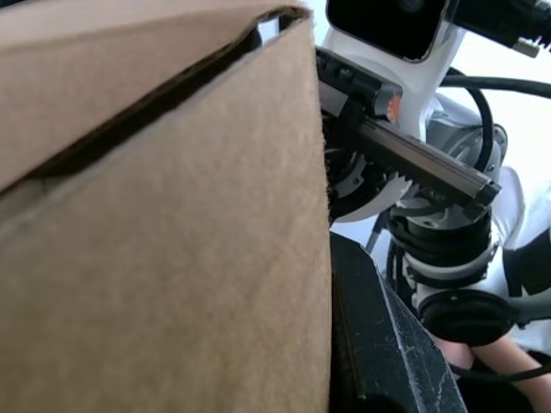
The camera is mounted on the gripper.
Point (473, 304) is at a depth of 33.7 centimetres.
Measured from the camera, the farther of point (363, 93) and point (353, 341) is point (363, 93).
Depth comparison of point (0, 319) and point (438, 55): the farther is point (438, 55).
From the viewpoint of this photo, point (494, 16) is 14.8 centimetres away.
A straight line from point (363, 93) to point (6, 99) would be 12.8 centimetres long.
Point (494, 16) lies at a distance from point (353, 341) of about 12.6 centimetres.
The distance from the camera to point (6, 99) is 4.6 centimetres.
